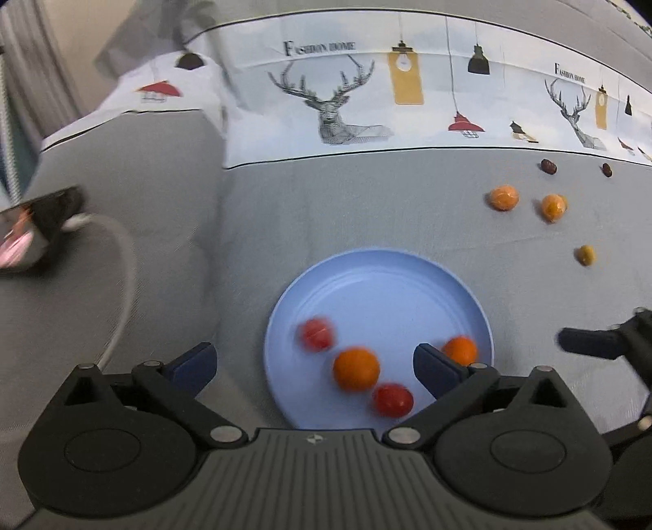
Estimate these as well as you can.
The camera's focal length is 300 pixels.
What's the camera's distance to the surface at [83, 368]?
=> 77 mm
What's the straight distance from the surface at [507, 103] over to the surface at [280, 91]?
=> 472 mm
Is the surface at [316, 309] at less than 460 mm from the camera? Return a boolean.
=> true
